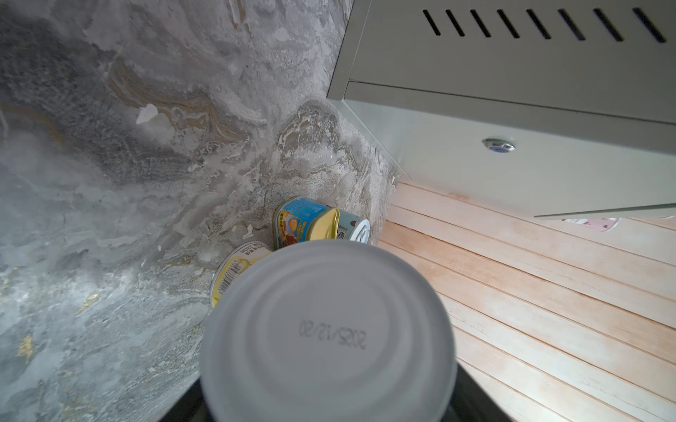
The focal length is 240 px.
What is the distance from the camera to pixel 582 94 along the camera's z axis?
0.551 ft

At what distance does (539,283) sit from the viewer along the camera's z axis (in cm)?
60.3

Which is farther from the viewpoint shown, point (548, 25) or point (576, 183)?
point (576, 183)

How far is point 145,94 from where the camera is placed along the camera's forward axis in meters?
0.13

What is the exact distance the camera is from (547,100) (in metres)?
0.18

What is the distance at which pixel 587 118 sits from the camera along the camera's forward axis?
0.546ft

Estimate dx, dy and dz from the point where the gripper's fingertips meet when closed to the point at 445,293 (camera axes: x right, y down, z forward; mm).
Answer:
(338, 158, 600)

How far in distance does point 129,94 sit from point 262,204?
124mm

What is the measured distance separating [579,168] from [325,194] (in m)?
0.26

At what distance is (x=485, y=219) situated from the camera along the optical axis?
65.5cm

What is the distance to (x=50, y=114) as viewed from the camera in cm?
10.1

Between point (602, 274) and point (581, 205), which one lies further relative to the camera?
point (602, 274)

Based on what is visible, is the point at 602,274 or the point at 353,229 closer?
the point at 353,229

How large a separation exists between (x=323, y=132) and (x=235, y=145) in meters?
0.12

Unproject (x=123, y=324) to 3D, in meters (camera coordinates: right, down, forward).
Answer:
(-0.135, 0.065, 0.154)

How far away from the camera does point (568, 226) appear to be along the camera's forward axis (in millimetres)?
581

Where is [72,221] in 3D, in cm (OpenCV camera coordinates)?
(-12.9, 0.2, 11.7)

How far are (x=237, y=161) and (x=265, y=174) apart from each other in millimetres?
34

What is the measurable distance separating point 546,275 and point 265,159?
29.12 inches

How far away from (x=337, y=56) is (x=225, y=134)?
0.515 feet

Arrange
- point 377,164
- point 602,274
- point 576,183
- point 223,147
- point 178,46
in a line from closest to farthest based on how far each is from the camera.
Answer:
1. point 178,46
2. point 223,147
3. point 576,183
4. point 377,164
5. point 602,274

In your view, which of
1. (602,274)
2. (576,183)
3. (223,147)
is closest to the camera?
(223,147)

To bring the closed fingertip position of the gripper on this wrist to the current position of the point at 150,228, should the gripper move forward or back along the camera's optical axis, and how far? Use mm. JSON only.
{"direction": "forward", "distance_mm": 56}

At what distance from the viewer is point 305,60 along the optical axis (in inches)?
8.50

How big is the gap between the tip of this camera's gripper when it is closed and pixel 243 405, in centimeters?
4.2

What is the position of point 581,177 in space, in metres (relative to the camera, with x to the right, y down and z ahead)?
(0.248, -0.037, 0.233)

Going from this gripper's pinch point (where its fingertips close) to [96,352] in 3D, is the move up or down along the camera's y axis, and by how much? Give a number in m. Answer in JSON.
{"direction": "down", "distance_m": 0.027}
